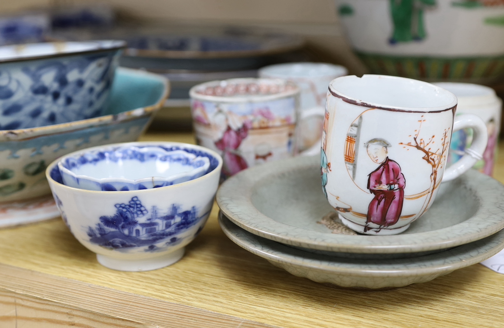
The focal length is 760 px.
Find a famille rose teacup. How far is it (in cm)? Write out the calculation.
Position in the image: (390, 149)
Edge pixels: (342, 221), (434, 85)
Apparent size = sqrt((434 - 342)**2 + (221 - 85)**2) = 164 px
Physical size ~ 8.2 cm
Distance from the camera = focal length * physical size / apparent size = 760 * 8.2 / 164 = 38.0 cm
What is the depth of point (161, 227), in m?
0.388
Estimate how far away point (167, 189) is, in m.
0.381
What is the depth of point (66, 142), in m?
0.443
